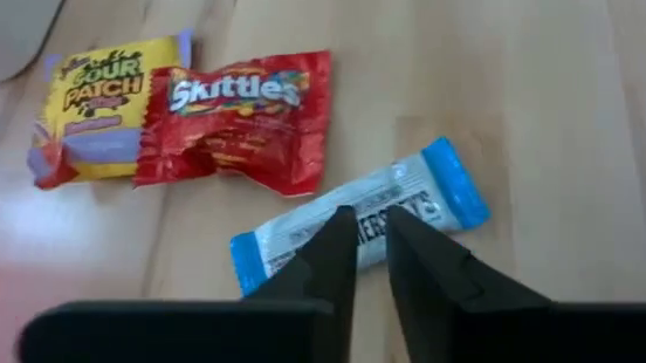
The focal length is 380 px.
If this image were spun half a turn, would the gripper appear right of the red packet at [235, 121]?
Options: no | yes
Answer: no
Looking from the camera, where would a wedge on the yellow packet at [88, 127] stop it from drifting sideways into the red packet at [235, 121], right or left?
Options: right | left
Answer: right
